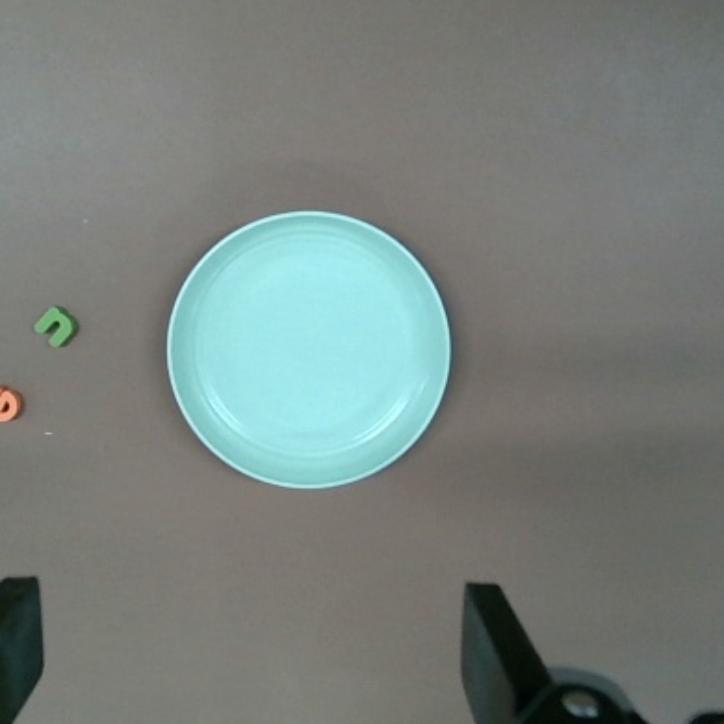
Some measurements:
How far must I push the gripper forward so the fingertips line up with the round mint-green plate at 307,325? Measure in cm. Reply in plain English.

To be level with the round mint-green plate at 307,325, the gripper must still advance 36.2 centimeters.

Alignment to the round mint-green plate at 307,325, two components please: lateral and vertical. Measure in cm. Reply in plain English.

Aligning the claw with the round mint-green plate at 307,325 in the gripper's own frame takes 1.6 centimeters to the right and 2.6 centimeters up.

